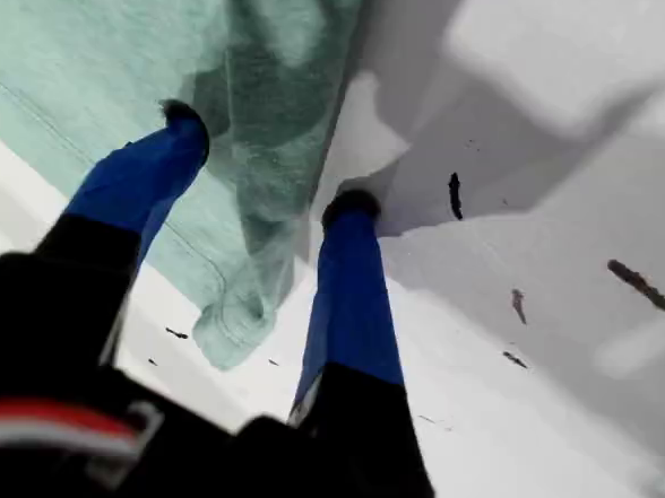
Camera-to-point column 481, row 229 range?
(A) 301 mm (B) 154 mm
(B) 154 mm
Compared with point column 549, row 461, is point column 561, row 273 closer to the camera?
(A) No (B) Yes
(B) Yes
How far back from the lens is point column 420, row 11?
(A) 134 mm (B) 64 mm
(A) 134 mm
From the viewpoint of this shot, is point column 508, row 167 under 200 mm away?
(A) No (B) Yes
(B) Yes
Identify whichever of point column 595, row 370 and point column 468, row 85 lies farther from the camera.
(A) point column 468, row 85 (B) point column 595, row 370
(B) point column 595, row 370
